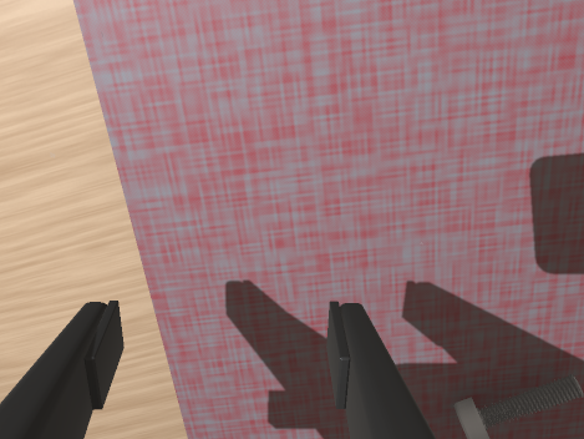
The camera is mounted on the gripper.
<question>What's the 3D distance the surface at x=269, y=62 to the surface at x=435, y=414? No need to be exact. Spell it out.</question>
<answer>Seven inches</answer>
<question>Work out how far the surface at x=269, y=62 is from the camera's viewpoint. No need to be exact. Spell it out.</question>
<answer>Seven inches</answer>
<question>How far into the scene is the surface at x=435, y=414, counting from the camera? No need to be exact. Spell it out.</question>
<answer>Ten inches</answer>
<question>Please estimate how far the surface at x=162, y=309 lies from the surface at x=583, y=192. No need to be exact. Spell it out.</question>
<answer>Six inches</answer>
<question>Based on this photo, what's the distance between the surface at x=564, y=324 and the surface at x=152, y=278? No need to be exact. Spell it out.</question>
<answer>Seven inches</answer>
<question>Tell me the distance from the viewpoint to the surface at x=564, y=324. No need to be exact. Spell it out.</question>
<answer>Nine inches</answer>
